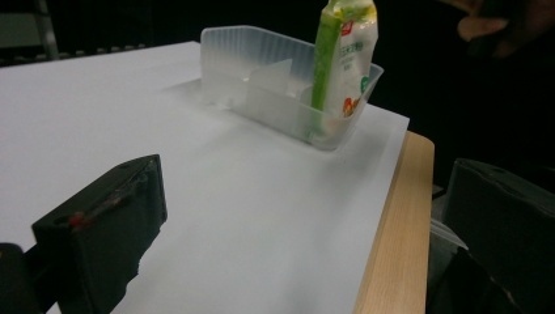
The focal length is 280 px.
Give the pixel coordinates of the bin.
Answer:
[262,84]

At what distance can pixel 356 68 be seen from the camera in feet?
1.108

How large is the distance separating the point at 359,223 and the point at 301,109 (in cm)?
14.7

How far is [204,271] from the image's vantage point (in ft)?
0.627

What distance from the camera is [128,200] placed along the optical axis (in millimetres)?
66

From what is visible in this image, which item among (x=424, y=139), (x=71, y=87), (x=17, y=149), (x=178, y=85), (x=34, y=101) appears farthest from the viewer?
(x=424, y=139)

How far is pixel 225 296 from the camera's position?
7.08 inches

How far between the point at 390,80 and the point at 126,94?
26.39 inches

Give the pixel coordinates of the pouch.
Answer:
(343, 59)

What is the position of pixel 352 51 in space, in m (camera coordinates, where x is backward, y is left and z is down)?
(-0.324, -0.088, -0.120)

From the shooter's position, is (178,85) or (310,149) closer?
(310,149)

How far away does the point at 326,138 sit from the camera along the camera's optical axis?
0.347m

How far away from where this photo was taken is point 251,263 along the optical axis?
20.3cm

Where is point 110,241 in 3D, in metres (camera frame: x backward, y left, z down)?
(-0.061, 0.036, 0.018)

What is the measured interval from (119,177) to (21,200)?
0.680ft

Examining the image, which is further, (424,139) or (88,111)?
(424,139)

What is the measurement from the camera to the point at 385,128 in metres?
0.456

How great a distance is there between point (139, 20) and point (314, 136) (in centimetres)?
158.3

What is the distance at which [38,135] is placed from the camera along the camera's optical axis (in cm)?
27.4
